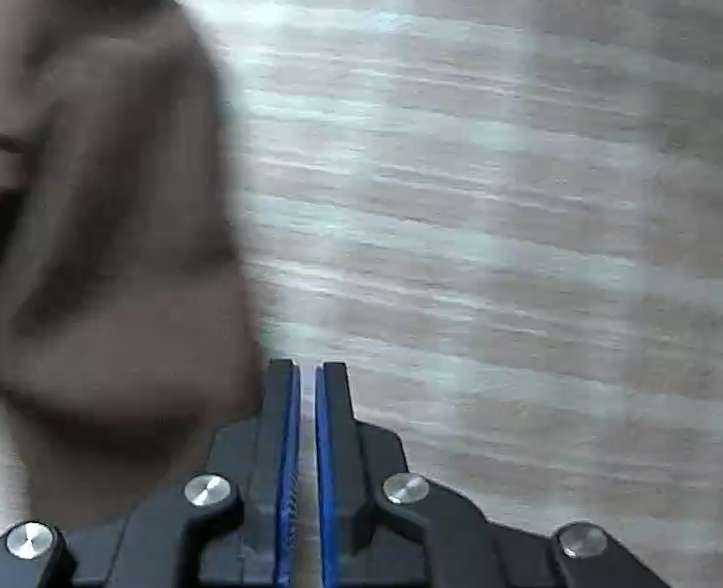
Can you tell how far the point at <162, 513> is from the camera, in m?

0.073m

How far off is the checked bed cover at <587, 164> from whoever took this picture, in m?

0.185m

closer one? the point at <349, 435> / the point at <507, 437>

the point at <349, 435>

I need to know: is the point at <642, 467> nearer the camera than the point at <24, 560> is? (Y/N)

N

